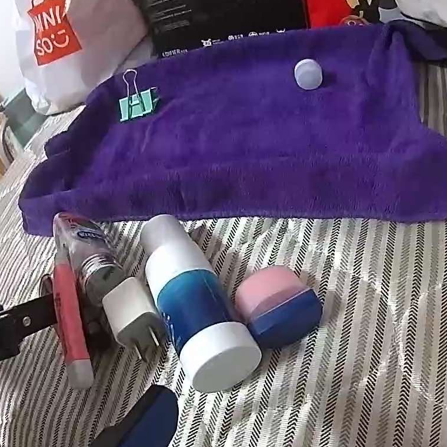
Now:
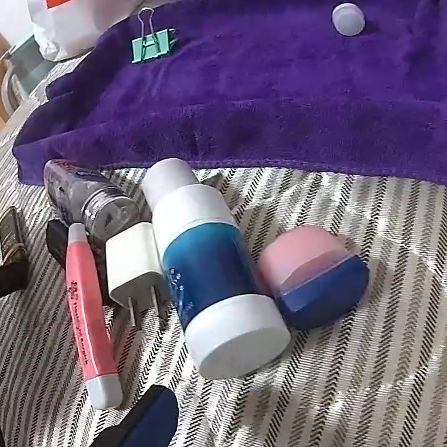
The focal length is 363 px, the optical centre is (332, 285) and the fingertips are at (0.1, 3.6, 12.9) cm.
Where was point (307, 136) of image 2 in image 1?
[273, 190]
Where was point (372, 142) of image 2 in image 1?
[327, 190]
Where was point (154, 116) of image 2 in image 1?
[144, 178]
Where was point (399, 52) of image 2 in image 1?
[353, 102]
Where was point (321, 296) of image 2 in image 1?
[285, 320]
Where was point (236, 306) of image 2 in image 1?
[217, 331]
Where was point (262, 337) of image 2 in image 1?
[239, 353]
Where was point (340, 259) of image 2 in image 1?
[299, 291]
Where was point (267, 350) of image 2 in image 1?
[245, 364]
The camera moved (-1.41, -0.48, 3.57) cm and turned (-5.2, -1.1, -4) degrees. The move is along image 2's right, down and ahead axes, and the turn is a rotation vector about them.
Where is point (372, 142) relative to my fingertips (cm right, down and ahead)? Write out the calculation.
Match in image 1: (327, 190)
Lens distortion: too large to triangulate
Estimated depth ≈ 15.3 cm
Right of the camera ≈ 1.8 cm
Down from the camera ≈ -6.4 cm
From the fingertips = (right, down, depth) - fingertips = (1.8, -6.4, 15.3) - (0.1, 3.6, 12.9) = (1.7, -10.0, 2.4) cm
Would closing now pinch that exact spot? no
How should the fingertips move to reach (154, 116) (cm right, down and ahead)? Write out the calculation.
Match in image 1: (144, 178)
Lens distortion: too large to triangulate
Estimated depth ≈ 15.8 cm
Right of the camera ≈ -9.3 cm
Down from the camera ≈ -8.9 cm
From the fingertips = (right, down, depth) - fingertips = (-9.3, -8.9, 15.8) - (0.1, 3.6, 12.9) = (-9.4, -12.5, 2.9) cm
Would closing now pinch that exact spot? no
